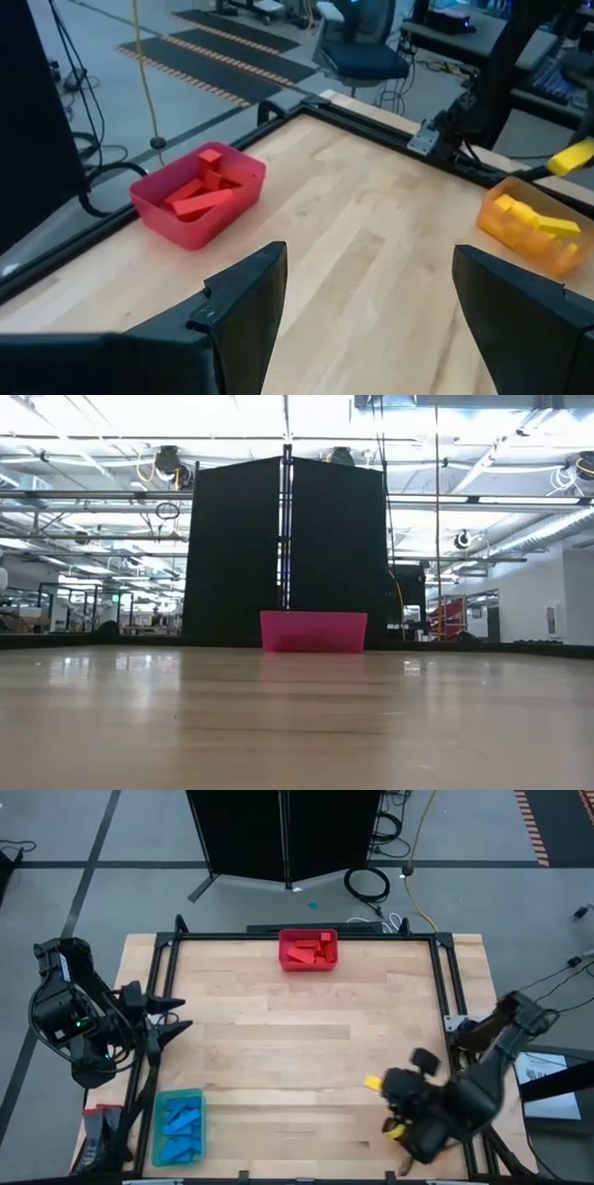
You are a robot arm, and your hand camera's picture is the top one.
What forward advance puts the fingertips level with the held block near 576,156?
Around 31.9 cm forward.
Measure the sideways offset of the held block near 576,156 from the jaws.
It comes to 27.5 cm to the right.
